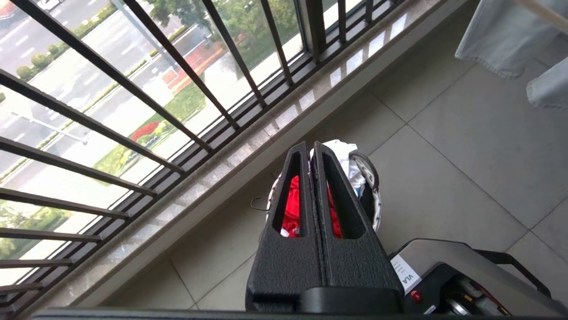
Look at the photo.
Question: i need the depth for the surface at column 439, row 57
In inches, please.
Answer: about 53.1 in

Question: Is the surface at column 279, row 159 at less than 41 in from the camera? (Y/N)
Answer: N

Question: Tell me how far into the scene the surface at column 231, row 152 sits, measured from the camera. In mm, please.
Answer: about 1121 mm

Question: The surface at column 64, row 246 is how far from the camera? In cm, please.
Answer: about 104.3 cm

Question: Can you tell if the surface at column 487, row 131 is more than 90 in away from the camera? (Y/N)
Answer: N

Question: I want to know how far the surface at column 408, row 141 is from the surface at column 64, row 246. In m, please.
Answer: about 1.414 m

